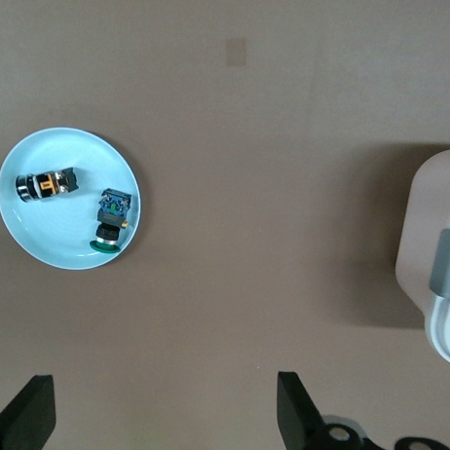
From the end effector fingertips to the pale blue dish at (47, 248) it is 0.40 m.
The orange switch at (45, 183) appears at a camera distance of 0.46 m.
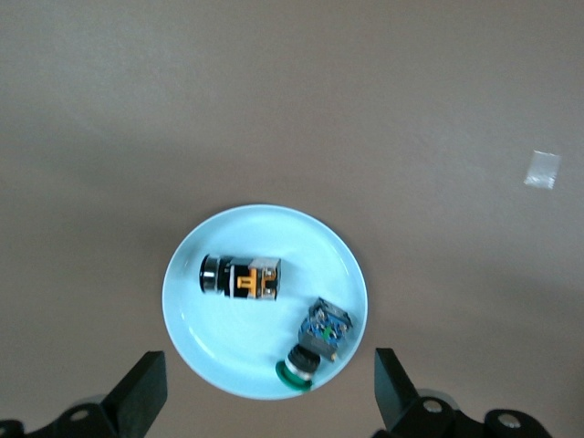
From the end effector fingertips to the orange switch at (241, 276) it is 0.14 m.
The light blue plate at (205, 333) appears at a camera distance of 0.34 m.
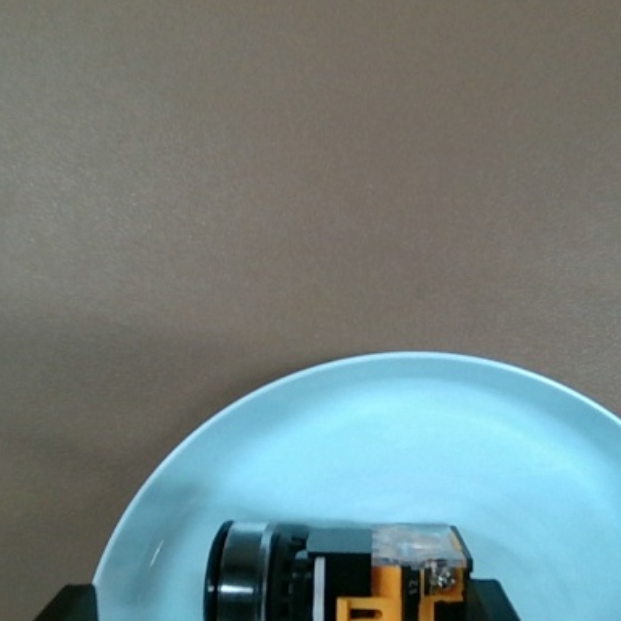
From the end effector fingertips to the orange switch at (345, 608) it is 0.02 m.
